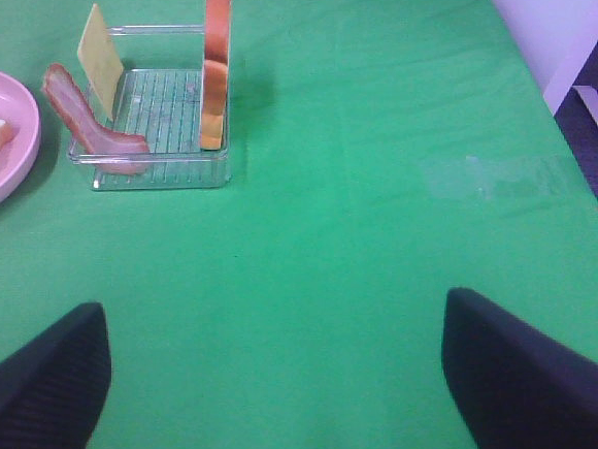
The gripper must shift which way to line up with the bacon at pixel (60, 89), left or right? left
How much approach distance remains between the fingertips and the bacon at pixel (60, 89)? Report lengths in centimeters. 31.2
